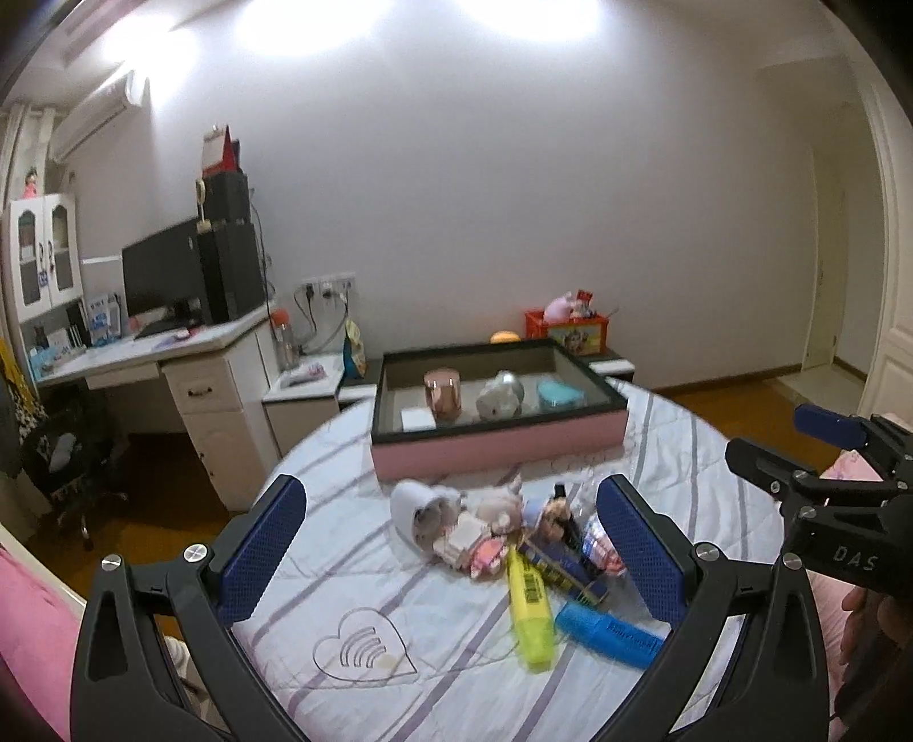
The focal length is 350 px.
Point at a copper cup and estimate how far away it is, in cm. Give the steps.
Position in the image: (441, 394)
Edge pixels: (425, 395), (460, 394)
Span in pixels = sqrt((460 - 425)^2 + (395 - 394)^2) = 35 px
Real span ≈ 4.3 cm
Depth = focal length * real span / span in pixels = 350 * 4.3 / 35 = 43.0 cm
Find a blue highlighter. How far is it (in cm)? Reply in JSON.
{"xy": [608, 634], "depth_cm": 16.0}
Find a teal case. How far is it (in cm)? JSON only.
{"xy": [558, 394], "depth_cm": 42.2}
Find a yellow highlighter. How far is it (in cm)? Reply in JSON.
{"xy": [530, 604], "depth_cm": 19.4}
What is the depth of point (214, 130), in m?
0.885
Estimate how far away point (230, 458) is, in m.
1.093
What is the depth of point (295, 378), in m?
1.282
